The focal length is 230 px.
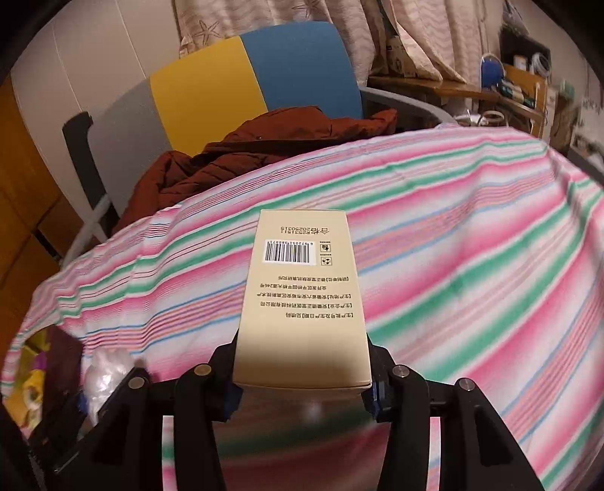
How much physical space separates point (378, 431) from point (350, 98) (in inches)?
37.76

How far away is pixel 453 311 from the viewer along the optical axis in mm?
134

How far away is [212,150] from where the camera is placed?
421 millimetres

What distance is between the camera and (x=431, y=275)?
157 mm

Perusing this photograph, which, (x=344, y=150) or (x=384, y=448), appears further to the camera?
(x=344, y=150)

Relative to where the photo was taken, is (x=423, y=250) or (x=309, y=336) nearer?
(x=309, y=336)

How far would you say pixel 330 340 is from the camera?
8.5cm

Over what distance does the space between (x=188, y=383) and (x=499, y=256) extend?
0.23m

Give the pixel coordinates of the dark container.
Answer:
[64,351]

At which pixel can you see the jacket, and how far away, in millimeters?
(245, 159), 412 millimeters

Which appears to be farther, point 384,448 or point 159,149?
point 159,149

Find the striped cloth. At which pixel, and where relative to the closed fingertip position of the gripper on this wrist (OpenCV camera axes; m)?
(472, 264), offset (0.137, -0.036, 0.021)

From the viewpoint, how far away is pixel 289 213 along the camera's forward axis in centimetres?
13.1

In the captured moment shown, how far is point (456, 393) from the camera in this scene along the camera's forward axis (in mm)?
61

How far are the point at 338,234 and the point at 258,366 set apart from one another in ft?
0.25

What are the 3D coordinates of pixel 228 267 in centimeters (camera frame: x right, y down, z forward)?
(-6.5, 0.3, 20.6)

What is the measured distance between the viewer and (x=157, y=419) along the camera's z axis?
0.195 feet

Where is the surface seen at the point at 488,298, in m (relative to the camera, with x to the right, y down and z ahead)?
(0.140, 0.026, 0.130)

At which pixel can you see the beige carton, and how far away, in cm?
(302, 302), 9.5 cm

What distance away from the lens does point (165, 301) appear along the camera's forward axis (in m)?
0.20

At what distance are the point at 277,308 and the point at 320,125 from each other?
44.1cm
